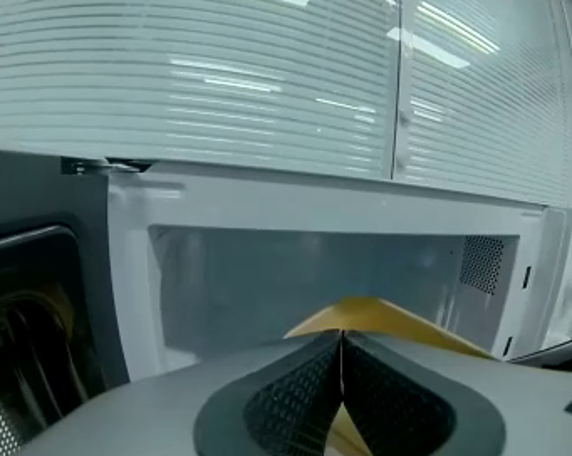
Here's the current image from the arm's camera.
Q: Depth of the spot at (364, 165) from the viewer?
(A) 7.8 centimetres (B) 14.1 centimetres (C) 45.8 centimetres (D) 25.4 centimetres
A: (C)
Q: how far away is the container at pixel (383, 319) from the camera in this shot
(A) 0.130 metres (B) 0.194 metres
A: (B)
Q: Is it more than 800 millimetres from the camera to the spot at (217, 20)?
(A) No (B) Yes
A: (A)
